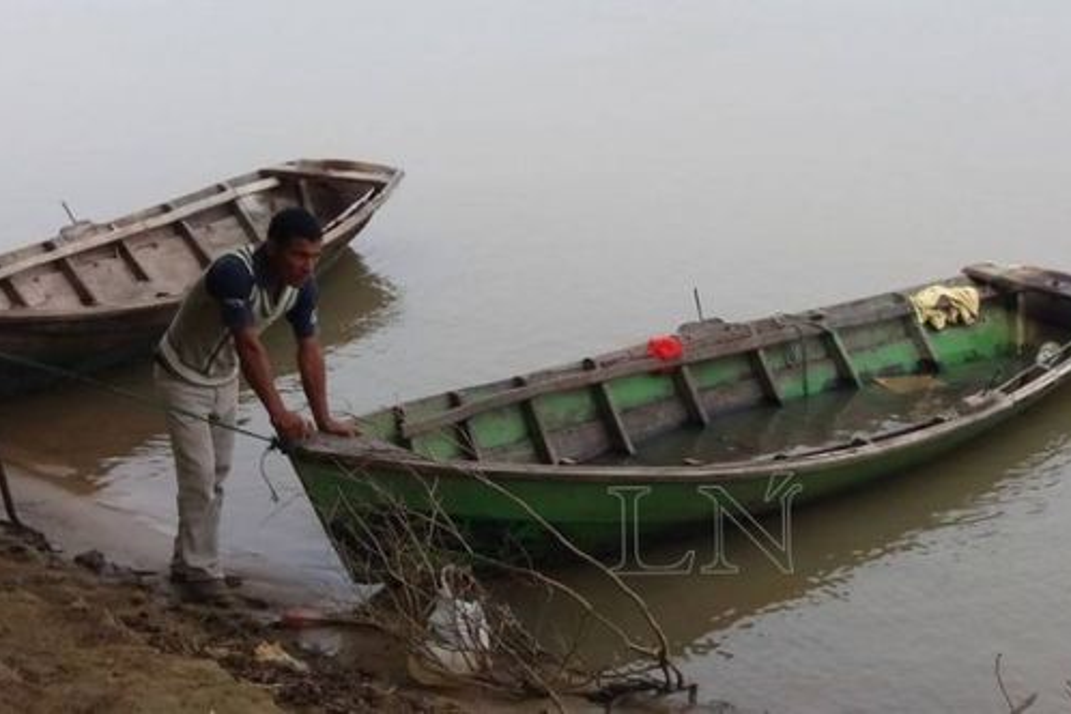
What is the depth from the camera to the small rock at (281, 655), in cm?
563.9
